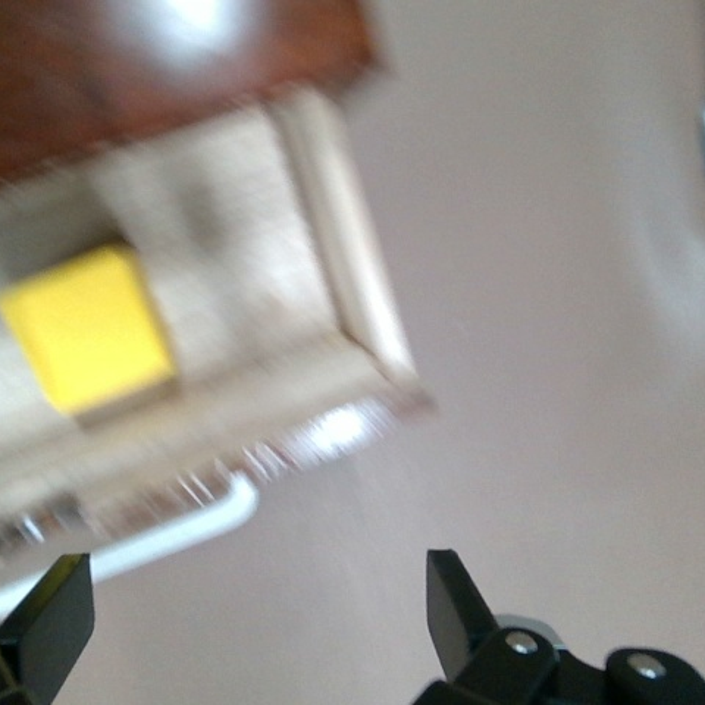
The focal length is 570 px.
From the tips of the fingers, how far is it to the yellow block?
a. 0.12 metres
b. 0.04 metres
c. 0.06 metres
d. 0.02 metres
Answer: a.
